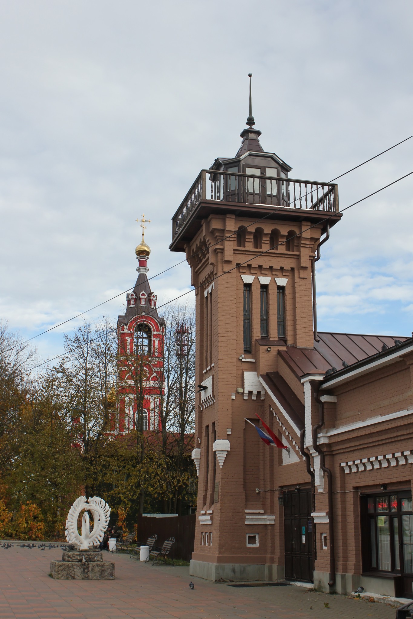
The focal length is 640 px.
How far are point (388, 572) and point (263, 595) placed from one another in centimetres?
302

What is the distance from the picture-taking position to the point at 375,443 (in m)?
13.1

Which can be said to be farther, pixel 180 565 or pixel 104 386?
pixel 104 386

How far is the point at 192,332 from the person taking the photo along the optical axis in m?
40.5

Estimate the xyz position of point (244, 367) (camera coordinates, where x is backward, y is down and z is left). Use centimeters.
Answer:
(-1927, 173, -113)

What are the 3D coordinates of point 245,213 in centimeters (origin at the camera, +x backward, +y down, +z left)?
(-1972, -295, -119)

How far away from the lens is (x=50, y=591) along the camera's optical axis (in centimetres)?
1400

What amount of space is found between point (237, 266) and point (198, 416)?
214 inches

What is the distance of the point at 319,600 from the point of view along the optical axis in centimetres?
1314

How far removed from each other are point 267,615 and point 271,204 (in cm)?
1263

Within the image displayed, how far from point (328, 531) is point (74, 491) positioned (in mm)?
22461

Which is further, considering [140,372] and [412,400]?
[140,372]

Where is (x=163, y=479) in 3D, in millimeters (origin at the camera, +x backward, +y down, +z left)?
(-34906, 9269, 2356)

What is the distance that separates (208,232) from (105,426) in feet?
62.8

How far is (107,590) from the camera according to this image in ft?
47.6

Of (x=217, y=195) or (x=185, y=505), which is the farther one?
(x=185, y=505)

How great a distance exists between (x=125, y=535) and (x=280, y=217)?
2228 cm

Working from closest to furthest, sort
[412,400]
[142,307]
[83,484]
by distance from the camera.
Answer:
[412,400] → [83,484] → [142,307]

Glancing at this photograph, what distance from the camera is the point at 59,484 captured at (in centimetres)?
3353

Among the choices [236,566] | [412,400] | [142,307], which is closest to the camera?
[412,400]

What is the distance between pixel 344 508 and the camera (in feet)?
46.8

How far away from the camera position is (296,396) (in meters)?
17.5

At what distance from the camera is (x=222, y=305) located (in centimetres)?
1941
